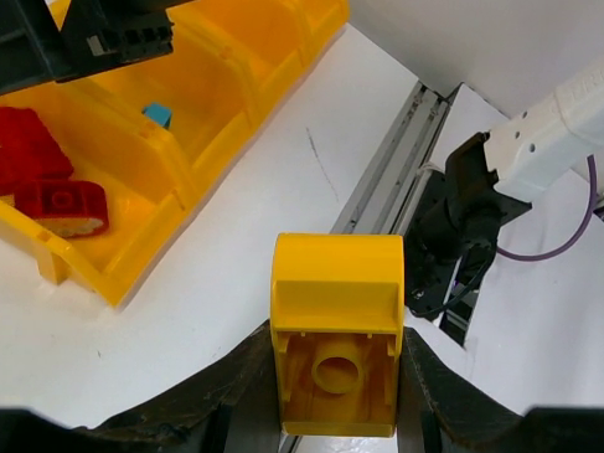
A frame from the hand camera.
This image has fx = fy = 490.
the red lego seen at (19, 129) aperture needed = 3 centimeters.
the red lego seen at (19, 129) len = 7 centimeters.
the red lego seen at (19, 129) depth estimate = 38 centimeters.
